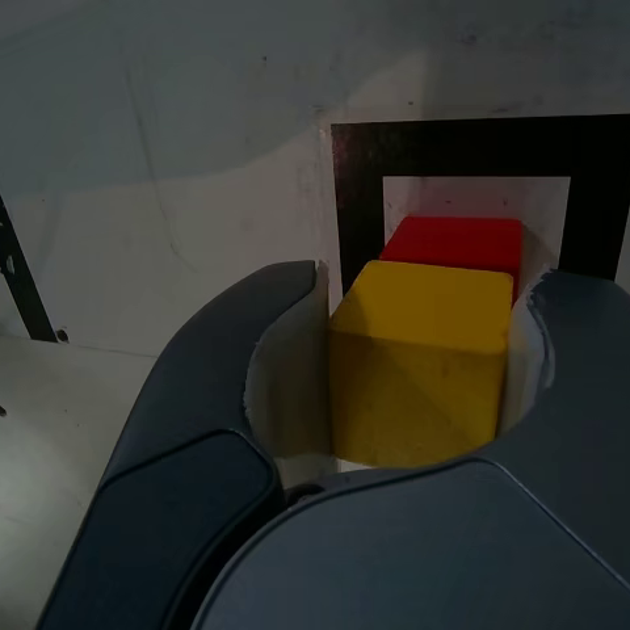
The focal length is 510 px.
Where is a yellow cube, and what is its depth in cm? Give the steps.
Pixel: (421, 361)
Edge pixels: (329, 359), (504, 374)
Apparent size = sqrt((504 - 329)^2 + (374 - 359)^2) = 176 px
True size ≈ 3.6 cm
Distance = focal length * true size / apparent size = 510 * 3.6 / 176 = 10.4 cm
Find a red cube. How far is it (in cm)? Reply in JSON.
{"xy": [456, 243], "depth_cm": 15.8}
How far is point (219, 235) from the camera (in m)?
0.216
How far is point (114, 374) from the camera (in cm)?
28.1
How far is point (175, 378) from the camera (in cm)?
8.3
